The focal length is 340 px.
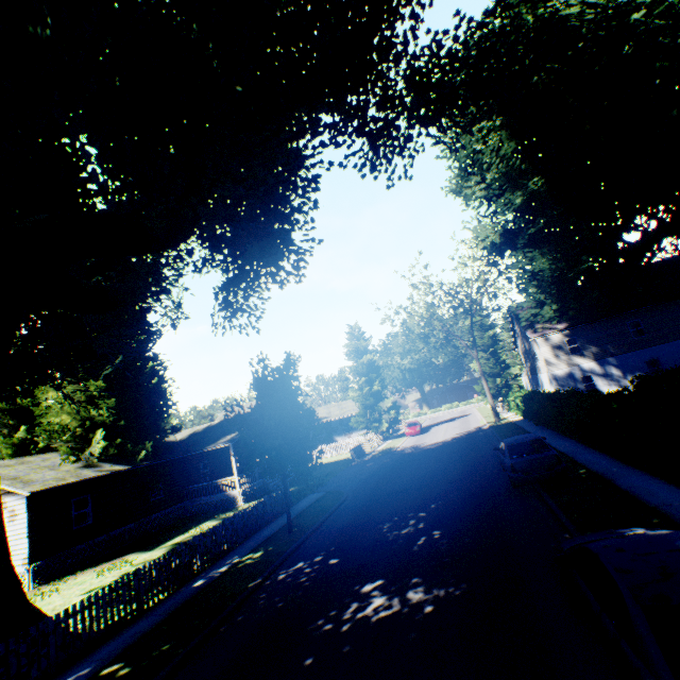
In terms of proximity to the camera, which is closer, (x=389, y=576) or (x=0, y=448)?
(x=389, y=576)

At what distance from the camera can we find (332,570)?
396 inches

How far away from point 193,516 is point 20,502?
33.6 ft

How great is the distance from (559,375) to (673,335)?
915cm

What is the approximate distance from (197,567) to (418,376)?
69.8m

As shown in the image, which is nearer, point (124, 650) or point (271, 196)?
point (124, 650)

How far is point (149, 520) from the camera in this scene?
900 inches

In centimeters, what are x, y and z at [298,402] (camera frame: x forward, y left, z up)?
(1598, 197, -292)

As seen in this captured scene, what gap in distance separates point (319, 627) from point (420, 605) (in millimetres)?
2244

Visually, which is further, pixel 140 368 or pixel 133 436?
pixel 140 368

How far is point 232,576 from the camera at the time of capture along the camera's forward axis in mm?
11266

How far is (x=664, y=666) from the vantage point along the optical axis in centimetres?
317

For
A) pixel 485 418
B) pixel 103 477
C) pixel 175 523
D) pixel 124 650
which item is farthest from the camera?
pixel 485 418

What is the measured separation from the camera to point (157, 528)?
23.3m

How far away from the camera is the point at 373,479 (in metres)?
21.4

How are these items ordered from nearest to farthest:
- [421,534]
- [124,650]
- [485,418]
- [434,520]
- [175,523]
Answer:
[124,650] → [421,534] → [434,520] → [175,523] → [485,418]

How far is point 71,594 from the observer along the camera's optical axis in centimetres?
1405

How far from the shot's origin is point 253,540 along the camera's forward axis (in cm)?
1477

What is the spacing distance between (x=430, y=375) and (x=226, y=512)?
203 feet

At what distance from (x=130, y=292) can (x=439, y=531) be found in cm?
1542

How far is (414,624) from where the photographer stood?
6.69 m

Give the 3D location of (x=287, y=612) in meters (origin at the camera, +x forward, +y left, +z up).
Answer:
(8.34, 1.29, -6.69)

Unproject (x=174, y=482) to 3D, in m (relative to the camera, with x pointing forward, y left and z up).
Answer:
(25.50, 12.39, -10.72)
